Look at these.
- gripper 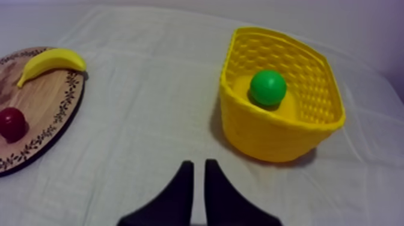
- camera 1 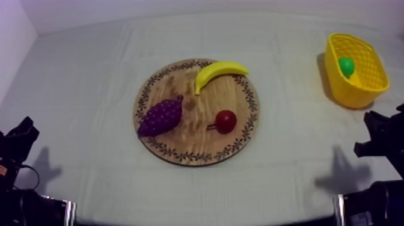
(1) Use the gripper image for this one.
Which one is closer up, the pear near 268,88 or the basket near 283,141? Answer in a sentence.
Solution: The basket is closest.
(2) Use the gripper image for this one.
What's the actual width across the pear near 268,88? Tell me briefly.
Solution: Probably around 2.4in.
